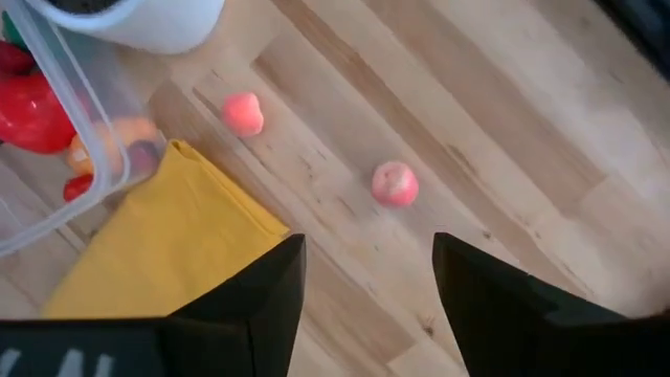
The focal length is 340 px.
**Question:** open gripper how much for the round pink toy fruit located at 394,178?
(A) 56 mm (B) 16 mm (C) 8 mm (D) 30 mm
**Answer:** (D)

